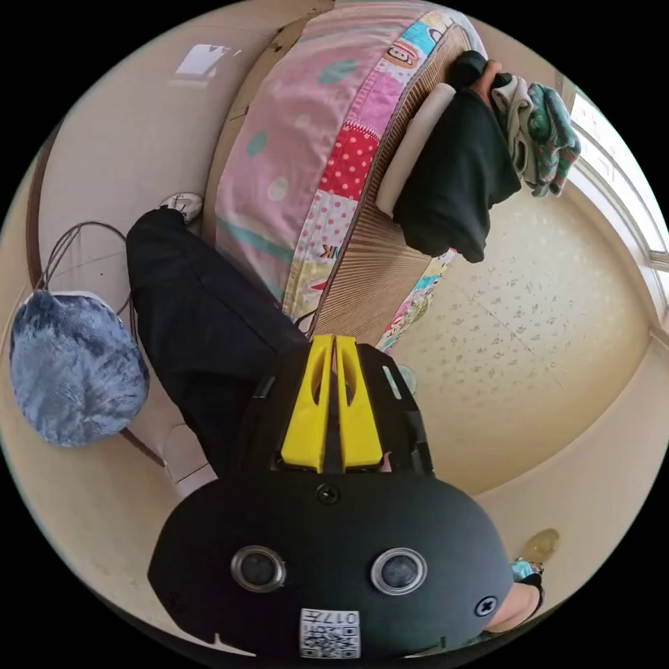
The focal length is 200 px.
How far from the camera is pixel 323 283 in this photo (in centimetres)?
43.4

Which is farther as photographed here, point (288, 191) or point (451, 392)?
point (451, 392)

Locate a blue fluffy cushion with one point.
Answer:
[73,369]

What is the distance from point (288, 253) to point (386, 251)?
0.316 meters

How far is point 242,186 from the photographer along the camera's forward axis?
0.379 meters

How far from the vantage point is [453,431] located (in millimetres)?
1688

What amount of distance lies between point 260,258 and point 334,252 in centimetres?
18.2

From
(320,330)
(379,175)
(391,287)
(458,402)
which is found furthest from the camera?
(458,402)

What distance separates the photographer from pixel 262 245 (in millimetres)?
406

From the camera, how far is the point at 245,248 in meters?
0.440

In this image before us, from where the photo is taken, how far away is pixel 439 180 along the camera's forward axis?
250mm

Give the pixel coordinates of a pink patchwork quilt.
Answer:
[313, 139]

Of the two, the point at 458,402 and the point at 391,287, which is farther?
the point at 458,402

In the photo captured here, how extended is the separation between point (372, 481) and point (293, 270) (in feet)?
1.325

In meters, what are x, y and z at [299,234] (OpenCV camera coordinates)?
(-0.077, -0.210, 0.349)

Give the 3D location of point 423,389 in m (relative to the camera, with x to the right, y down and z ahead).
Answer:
(0.852, 0.484, 1.819)

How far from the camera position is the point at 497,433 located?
1.405 m

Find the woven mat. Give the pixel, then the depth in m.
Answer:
(376, 258), 0.536 m

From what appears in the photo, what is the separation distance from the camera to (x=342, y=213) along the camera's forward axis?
13.02 inches

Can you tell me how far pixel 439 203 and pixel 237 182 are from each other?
504 mm
